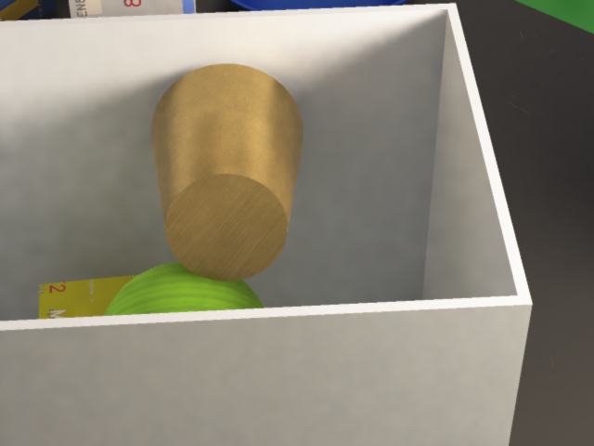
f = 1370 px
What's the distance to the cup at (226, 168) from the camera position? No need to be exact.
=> 0.60 meters from the camera.
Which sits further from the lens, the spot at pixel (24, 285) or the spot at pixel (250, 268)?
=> The spot at pixel (24, 285), it's more distant.
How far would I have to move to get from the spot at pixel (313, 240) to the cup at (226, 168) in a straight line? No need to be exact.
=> approx 0.18 meters
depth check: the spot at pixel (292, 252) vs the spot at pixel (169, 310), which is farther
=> The spot at pixel (292, 252) is more distant.
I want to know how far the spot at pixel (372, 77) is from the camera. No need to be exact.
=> 0.69 meters.
